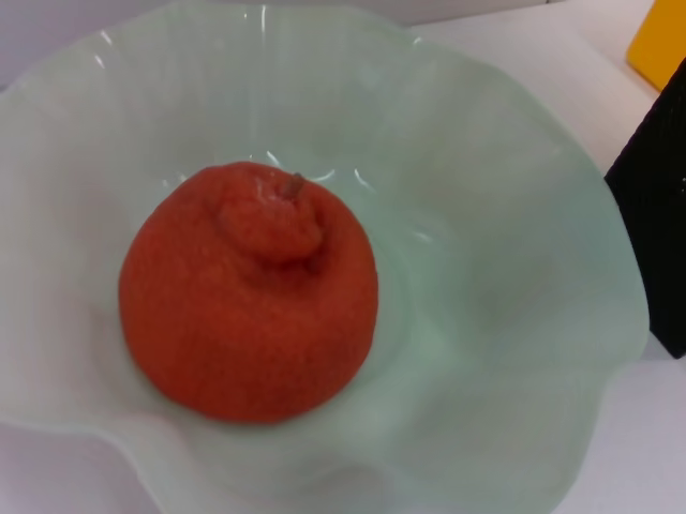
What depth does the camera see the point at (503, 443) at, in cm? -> About 19.1 centimetres
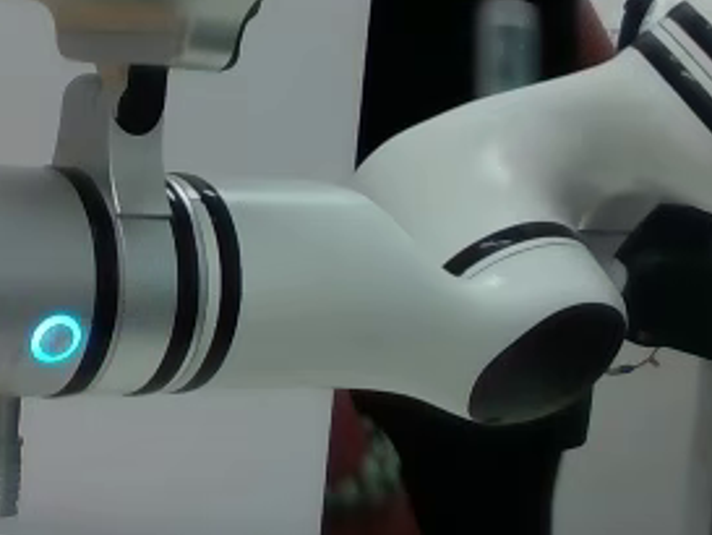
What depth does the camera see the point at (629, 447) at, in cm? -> About 251.9 centimetres
